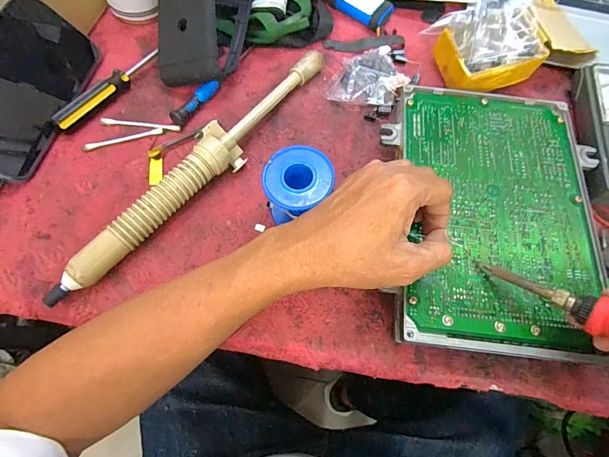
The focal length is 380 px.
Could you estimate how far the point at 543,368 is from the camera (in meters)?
0.296

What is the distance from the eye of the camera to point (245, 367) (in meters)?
0.541

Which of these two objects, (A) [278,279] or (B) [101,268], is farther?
(B) [101,268]

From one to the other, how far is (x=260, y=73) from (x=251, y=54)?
1.29 inches

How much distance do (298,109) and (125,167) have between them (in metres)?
0.171

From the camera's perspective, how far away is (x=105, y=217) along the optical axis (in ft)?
1.031

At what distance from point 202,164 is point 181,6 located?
15.9 centimetres

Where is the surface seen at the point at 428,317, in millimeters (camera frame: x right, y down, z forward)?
(92, 66, 280)

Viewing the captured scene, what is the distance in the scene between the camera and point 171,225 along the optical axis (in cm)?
32.5

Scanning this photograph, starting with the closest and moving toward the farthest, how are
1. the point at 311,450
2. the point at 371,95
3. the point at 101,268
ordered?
the point at 101,268 → the point at 371,95 → the point at 311,450

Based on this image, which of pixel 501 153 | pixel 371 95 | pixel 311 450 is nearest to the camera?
pixel 501 153

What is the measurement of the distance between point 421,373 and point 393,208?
0.470 feet

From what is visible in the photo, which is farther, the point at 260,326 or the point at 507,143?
the point at 507,143

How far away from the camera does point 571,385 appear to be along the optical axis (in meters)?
0.295

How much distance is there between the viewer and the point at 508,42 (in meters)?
0.379

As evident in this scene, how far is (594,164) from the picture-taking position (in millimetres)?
340

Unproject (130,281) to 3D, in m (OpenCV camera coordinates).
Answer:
(-0.142, 0.043, 0.305)

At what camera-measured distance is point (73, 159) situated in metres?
0.329

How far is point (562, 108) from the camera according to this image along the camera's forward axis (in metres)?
0.363

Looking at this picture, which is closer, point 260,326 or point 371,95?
point 260,326

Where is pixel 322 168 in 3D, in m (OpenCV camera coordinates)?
(0.013, -0.046, 0.283)

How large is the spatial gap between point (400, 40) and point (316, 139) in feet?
0.574

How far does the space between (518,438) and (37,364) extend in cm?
57.4
